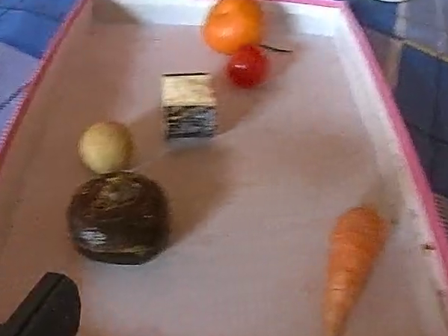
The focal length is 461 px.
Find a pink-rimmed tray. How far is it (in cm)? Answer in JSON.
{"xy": [411, 158], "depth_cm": 20.7}
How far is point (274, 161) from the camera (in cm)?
22.9
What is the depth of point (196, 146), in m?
0.230
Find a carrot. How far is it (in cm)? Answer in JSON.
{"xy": [351, 259], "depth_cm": 17.4}
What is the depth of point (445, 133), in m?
0.277
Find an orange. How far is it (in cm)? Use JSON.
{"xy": [233, 21], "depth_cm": 27.4}
